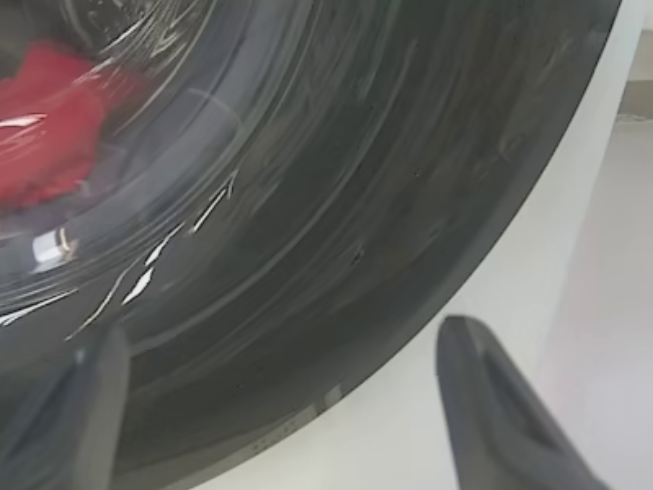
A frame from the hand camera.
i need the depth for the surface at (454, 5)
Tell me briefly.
About 25.8 cm.
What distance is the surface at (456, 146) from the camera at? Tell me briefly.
28.0 cm or so.
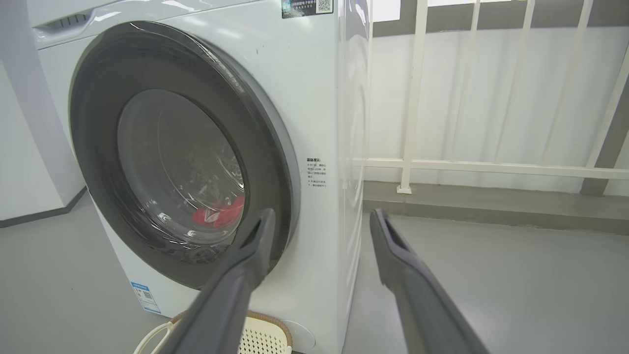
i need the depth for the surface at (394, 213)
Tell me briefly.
About 112.3 cm.
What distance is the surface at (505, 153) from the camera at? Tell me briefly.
104.9 cm or so.
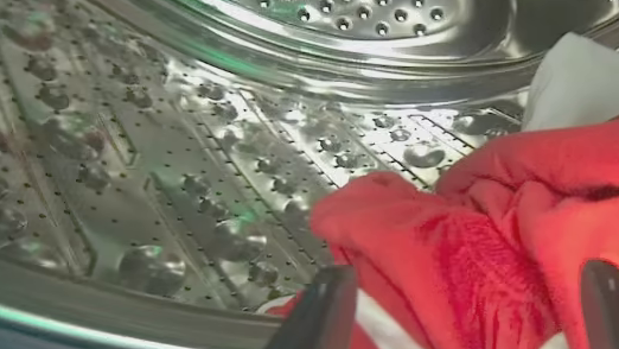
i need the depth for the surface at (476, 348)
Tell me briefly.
About 13.4 cm.
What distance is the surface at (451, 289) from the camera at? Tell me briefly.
14.1 cm or so.
